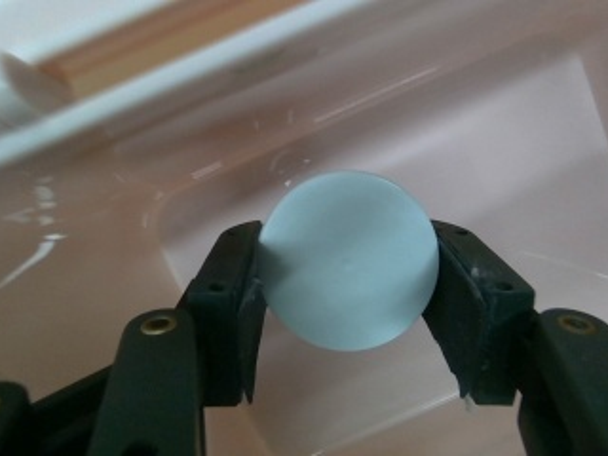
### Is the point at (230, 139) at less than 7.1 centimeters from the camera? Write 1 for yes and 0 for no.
0

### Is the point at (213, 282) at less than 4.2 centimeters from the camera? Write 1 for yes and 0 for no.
0

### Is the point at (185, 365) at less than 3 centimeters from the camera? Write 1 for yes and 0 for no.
0

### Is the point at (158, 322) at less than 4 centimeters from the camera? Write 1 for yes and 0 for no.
0

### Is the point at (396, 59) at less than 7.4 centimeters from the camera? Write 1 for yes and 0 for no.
0

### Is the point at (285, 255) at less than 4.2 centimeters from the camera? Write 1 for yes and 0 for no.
0

